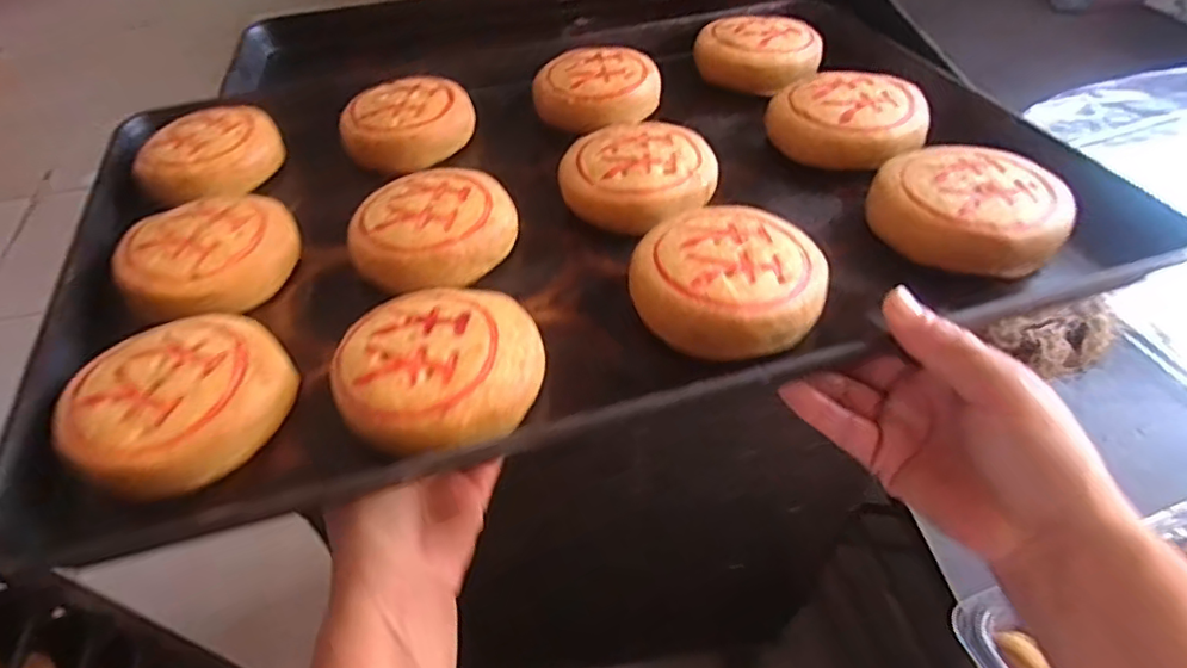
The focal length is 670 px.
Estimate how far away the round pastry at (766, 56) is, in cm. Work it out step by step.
Opposite edges: (693, 54), (823, 54)
True span ≈ 10.5 cm
Apparent span = 823 - 693 = 130 px
Depth = focal length * true span / apparent span = 670 * 10.5 / 130 = 54.1 cm
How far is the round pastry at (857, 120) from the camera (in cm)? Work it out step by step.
Opposite edges: (764, 117), (931, 119)
True span ≈ 11.6 cm
Apparent span = sqrt((931 - 764)^2 + (119 - 117)^2) = 167 px
Depth = focal length * true span / apparent span = 670 * 11.6 / 167 = 46.5 cm
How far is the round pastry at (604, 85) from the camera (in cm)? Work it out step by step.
Opposite edges: (533, 102), (660, 74)
True span ≈ 10.2 cm
Apparent span = sqrt((660 - 533)^2 + (102 - 74)^2) = 130 px
Depth = focal length * true span / apparent span = 670 * 10.2 / 130 = 52.6 cm
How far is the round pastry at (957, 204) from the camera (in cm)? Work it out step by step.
Opposite edges: (867, 193), (1073, 229)
True span ≈ 12.1 cm
Apparent span = sqrt((1073 - 867)^2 + (229 - 193)^2) = 209 px
Depth = focal length * true span / apparent span = 670 * 12.1 / 209 = 38.8 cm
